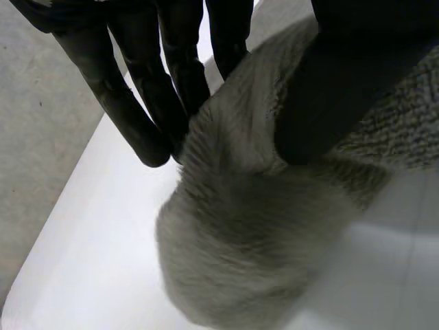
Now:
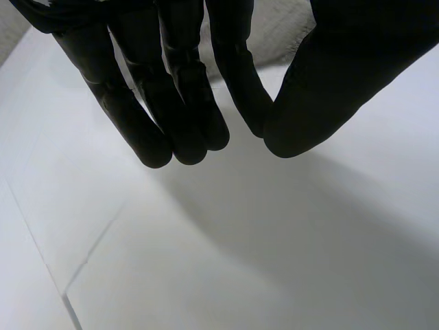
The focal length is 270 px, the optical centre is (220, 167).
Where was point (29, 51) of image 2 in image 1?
[73, 198]
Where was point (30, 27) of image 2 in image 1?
[73, 171]
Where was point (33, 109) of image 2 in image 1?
[86, 279]
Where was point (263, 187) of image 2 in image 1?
out of view
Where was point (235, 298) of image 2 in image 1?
out of view
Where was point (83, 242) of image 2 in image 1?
out of view
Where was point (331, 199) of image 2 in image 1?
out of view
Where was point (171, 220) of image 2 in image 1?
out of view
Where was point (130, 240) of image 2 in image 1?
out of view
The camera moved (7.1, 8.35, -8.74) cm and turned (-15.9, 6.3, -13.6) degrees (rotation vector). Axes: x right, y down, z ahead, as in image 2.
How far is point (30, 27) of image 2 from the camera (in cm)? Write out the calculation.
Match in image 1: (73, 171)
Lens distortion: small
Corrected for the turn = (73, 171) rotated by (15.9, -6.3, 13.6) degrees = (35, 49)
Disparity in y = 49 - 27 = 22 px
Pixels from centre = 49 - 167 = -118 px
Depth = (focal length · move down - pixels from centre · move ahead) / disparity = (270 · 8.35 - (-118) · (-8.74)) / 22 = (2254.5 - 1031.32) / 22 = 1223.18 / 22 = 55.6 cm
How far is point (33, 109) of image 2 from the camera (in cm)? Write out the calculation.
Match in image 1: (86, 279)
Lens distortion: small
Corrected for the turn = (86, 279) rotated by (15.9, -6.3, 13.6) degrees = (42, 166)
Disparity in y = 166 - 109 = 57 px
Pixels from centre = 166 - 167 = -1 px
Depth = (focal length · move down - pixels from centre · move ahead) / disparity = (270 · 8.35 - (-1) · (-8.74)) / 57 = (2254.5 - 8.74) / 57 = 2245.76 / 57 = 39.4 cm
